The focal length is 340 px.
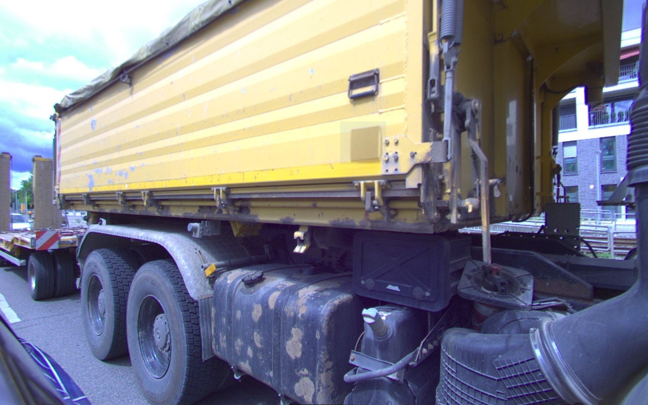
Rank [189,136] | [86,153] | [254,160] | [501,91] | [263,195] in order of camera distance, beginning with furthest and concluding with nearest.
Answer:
[86,153], [254,160], [189,136], [263,195], [501,91]

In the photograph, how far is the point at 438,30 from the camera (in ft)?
3.35

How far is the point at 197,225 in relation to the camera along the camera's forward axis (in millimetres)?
2801

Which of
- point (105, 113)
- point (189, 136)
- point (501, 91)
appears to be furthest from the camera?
point (105, 113)

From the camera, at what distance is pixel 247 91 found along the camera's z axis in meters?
1.56

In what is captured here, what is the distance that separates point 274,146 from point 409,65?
3.02ft

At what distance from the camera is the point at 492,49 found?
1.21m

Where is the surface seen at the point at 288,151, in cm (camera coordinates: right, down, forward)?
(-17, -27, 188)

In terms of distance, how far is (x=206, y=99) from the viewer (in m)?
1.61

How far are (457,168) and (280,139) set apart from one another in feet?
3.49

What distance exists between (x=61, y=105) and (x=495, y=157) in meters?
4.38

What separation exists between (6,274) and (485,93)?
11023 millimetres

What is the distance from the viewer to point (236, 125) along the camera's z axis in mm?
1956

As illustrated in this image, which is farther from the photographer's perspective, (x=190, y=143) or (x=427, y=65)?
(x=190, y=143)

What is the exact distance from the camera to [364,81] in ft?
3.79

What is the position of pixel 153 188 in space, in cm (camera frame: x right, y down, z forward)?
(-127, -10, 258)

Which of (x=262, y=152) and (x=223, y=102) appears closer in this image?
(x=223, y=102)

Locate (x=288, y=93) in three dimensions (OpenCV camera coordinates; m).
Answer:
(-0.14, -0.47, 1.52)

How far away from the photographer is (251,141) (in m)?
1.92

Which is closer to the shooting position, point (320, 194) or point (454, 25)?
point (454, 25)

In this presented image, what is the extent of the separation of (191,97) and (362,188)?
0.98m

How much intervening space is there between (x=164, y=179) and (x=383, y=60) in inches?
68.8

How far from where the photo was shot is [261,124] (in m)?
1.91
